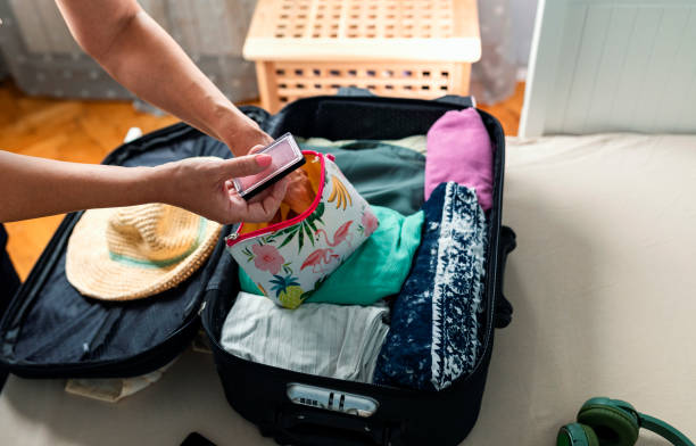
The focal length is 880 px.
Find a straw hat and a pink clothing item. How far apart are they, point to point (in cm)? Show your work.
Straw hat: pixel (137, 250), depth ≈ 137.0 cm
Pink clothing item: pixel (461, 155), depth ≈ 137.8 cm
Offset in the image plane ≈ 52.6 cm
Depth offset = 137.8 - 137.0 = 0.8 cm
Total distance = √(offset in the image plane² + depth offset²) = √(52.6² + 0.8²) = 52.6 cm
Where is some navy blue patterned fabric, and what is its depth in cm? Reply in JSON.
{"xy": [440, 298], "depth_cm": 115.1}
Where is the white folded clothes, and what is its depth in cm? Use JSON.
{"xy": [307, 337], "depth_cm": 117.7}
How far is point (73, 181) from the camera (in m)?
1.034
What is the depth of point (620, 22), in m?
1.426
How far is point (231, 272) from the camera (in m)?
1.254
